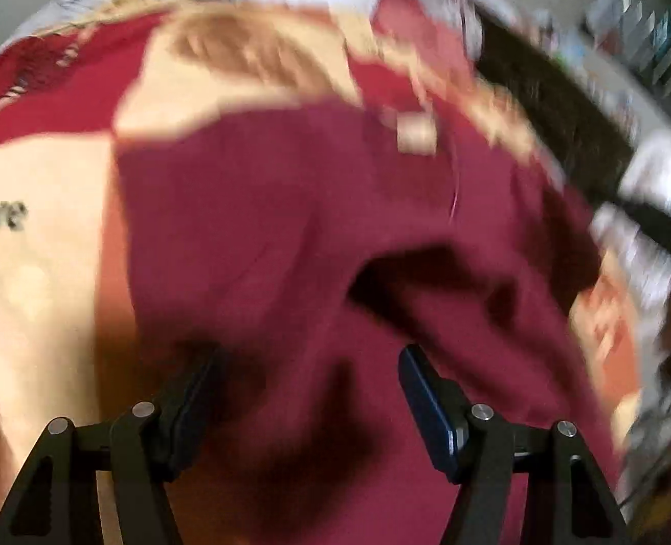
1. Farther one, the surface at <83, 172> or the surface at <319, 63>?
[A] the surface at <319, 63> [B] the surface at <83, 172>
[A]
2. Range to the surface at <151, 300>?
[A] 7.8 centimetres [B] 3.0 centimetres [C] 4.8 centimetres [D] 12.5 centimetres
[D]
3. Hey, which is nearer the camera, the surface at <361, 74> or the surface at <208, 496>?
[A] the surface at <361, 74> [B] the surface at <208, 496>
[B]
